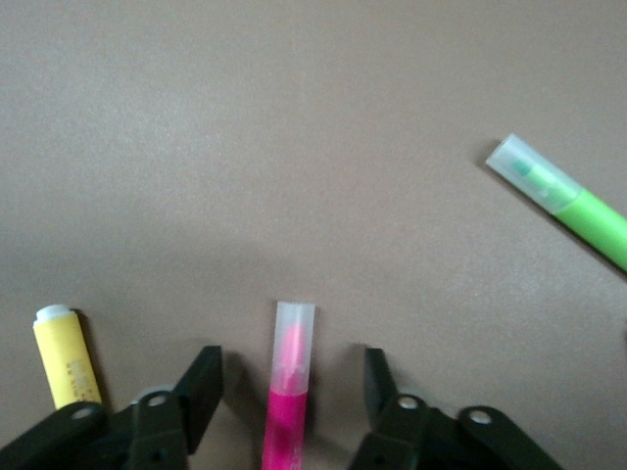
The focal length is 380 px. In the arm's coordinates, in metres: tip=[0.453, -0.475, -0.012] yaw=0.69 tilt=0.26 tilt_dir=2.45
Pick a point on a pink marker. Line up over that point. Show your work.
Pink marker: at (293, 393)
Going straight down, the gripper lands at: (292, 382)
Offset right in the image ≈ 0.002 m
Offset up in the image ≈ -0.001 m
Image right, in the arm's axes = (cos(yaw), sin(yaw)) = (cos(0.69), sin(0.69)) = (0.771, 0.637)
Image up, in the arm's axes = (-sin(yaw), cos(yaw)) = (-0.637, 0.771)
Move = offset right * image right + offset up * image up = 0.002 * (0.771, 0.637) + (-0.001) * (-0.637, 0.771) = (0.002, 0.001) m
Target = tip + move = (0.453, -0.475) + (0.002, 0.001) = (0.455, -0.474) m
Length of the move = sqrt(0.002^2 + 0.001^2) = 0.002 m
Already lined up (within 0.02 m)? 0.002 < 0.02, so yes
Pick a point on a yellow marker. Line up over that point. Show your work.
Yellow marker: at (67, 368)
Going straight down, the gripper lands at: (292, 382)
Offset right in the image ≈ -0.089 m
Offset up in the image ≈ 0.009 m
Image right, in the arm's axes = (cos(yaw), sin(yaw)) = (cos(0.69), sin(0.69)) = (0.771, 0.637)
Image up, in the arm's axes = (-sin(yaw), cos(yaw)) = (-0.637, 0.771)
Move = offset right * image right + offset up * image up = -0.089 * (0.771, 0.637) + 0.009 * (-0.637, 0.771) = (-0.074, -0.050) m
Target = tip + move = (0.453, -0.475) + (-0.074, -0.050) = (0.379, -0.525) m
Length of the move = sqrt((-0.074)^2 + (-0.050)^2) = 0.089 m
Already lined up (within 0.02 m)? 0.089 >= 0.02, so no
